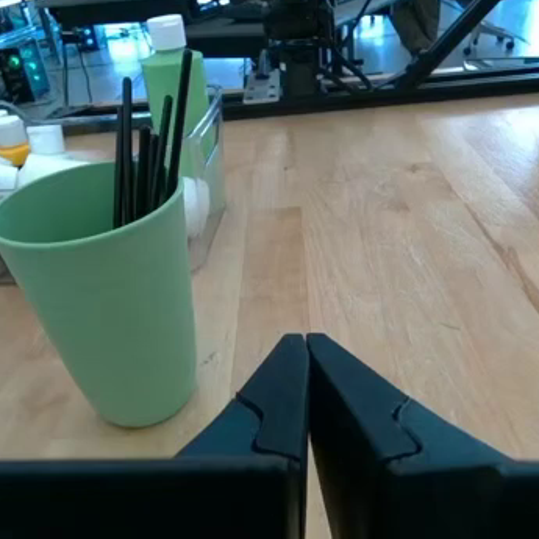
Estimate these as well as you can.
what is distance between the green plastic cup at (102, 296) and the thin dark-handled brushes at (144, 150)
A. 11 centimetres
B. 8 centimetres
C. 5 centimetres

B.

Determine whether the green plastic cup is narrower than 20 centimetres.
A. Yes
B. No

A.

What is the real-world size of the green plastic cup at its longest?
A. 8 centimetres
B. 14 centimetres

B.

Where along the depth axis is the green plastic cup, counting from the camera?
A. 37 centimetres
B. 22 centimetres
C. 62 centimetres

B.

